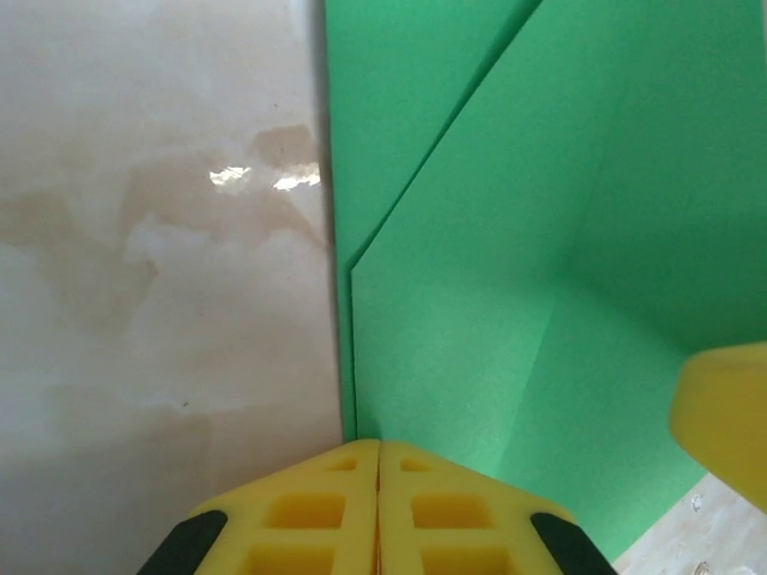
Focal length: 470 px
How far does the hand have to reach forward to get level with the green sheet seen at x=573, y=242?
2.8 cm.
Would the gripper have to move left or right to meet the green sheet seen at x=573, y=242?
Right.
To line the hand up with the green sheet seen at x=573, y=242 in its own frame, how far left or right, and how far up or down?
Right by 4.2 cm, then up by 3.6 cm.
